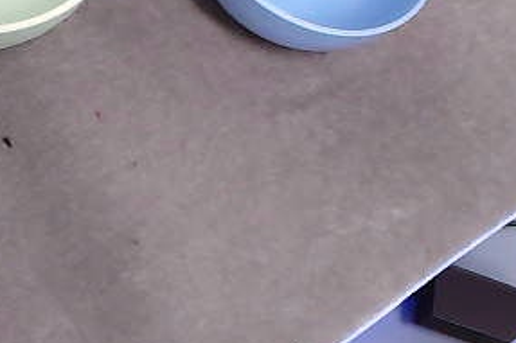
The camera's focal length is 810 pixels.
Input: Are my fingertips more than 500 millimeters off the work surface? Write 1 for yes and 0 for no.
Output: 0
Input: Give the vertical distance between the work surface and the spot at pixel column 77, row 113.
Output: 0 millimeters
